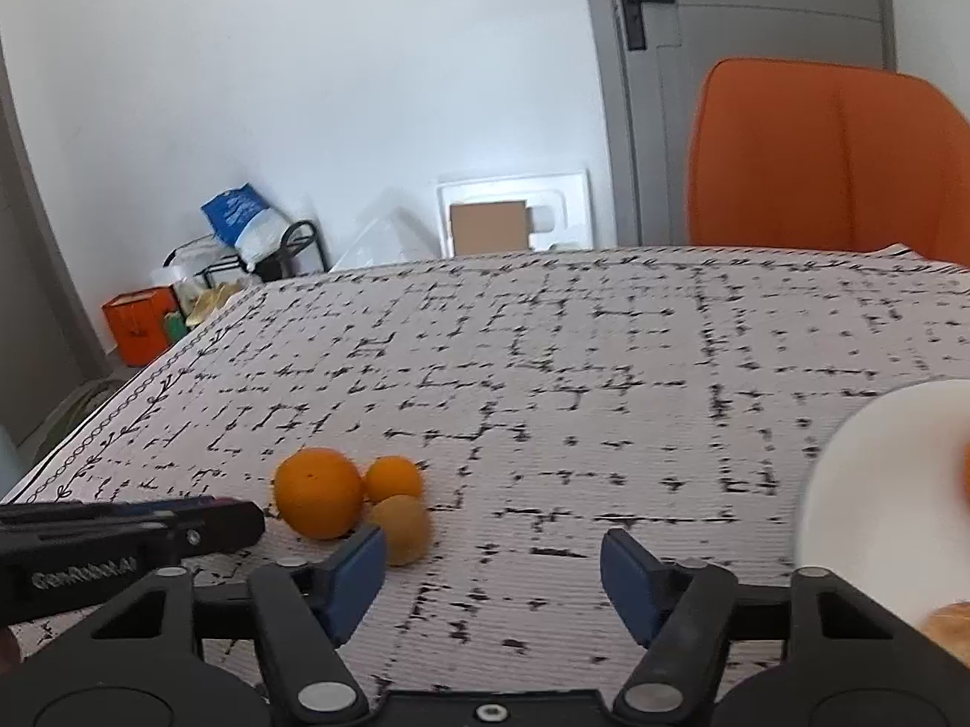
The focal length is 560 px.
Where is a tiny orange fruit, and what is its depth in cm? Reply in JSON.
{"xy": [317, 485], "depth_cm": 21.0}
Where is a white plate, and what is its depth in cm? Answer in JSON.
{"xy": [887, 515], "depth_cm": 16.0}
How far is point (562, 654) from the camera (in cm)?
16.5
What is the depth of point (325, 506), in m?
0.21
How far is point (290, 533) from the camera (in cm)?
22.8
